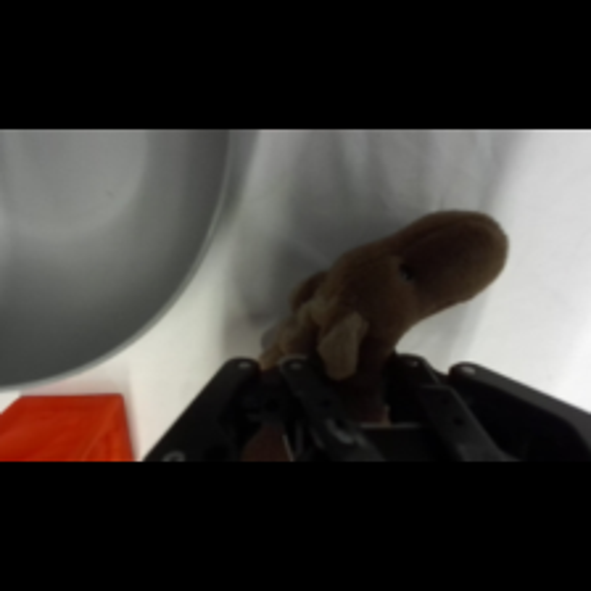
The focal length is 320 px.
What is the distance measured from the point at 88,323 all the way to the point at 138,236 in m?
0.042

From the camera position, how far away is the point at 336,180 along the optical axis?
0.148 metres

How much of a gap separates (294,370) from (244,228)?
0.078 meters

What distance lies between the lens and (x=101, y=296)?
0.133m

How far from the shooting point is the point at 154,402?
179 mm

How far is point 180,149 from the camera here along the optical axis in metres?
0.129

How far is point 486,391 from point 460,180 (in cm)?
10.1

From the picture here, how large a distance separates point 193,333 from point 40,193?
0.090 metres

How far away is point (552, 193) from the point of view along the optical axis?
0.518ft

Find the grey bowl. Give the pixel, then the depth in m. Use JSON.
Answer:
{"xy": [93, 251], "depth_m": 0.144}

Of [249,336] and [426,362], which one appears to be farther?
[249,336]

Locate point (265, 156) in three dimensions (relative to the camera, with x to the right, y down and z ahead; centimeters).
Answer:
(-1.4, -6.4, 14.3)

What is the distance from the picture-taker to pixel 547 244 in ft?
0.545

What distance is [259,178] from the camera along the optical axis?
0.145 m

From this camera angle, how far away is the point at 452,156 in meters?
0.149

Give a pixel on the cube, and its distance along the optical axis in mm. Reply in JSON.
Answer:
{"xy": [67, 428], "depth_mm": 156}

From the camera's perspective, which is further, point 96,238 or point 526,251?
point 526,251

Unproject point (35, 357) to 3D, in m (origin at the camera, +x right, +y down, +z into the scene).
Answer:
(-0.093, 0.021, 0.113)

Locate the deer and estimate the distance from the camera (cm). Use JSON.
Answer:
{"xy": [410, 270], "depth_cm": 11.8}

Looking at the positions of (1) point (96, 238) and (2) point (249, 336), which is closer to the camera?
(1) point (96, 238)
